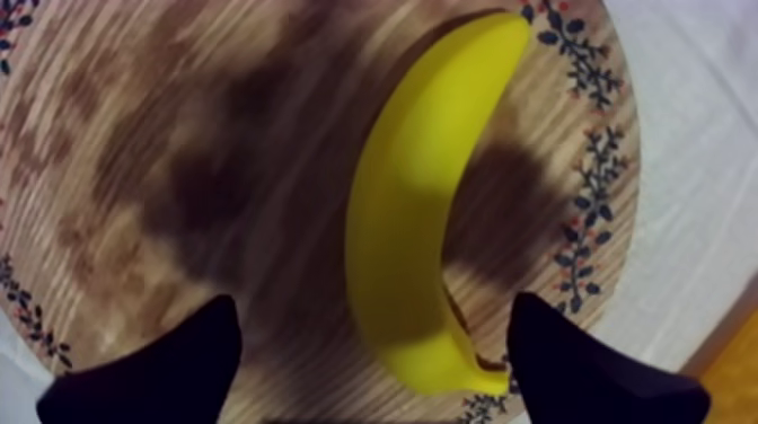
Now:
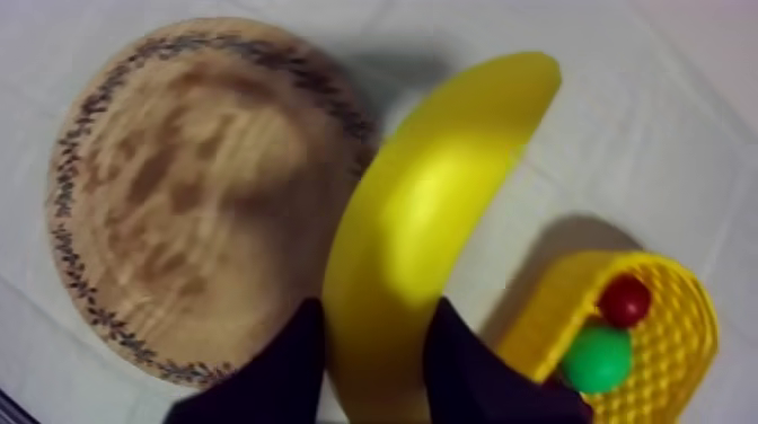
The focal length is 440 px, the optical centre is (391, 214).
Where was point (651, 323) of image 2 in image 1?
out of view
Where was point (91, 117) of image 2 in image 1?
[10, 39]
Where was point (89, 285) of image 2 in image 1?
[56, 339]
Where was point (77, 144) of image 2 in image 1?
out of view
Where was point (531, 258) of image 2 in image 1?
[746, 297]
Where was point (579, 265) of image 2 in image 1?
out of view
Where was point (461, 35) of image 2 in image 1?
out of view
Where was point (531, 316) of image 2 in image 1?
[741, 387]
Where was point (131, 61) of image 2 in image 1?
out of view
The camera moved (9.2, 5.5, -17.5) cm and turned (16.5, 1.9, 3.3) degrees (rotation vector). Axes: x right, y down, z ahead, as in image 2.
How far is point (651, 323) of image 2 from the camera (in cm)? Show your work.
In image 1: out of view, so can't triangulate
Depth by eye ≈ 35.6 cm
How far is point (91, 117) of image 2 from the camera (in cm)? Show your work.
In image 1: (10, 39)
Lens distortion: too large to triangulate
Depth by eye ≈ 30.1 cm
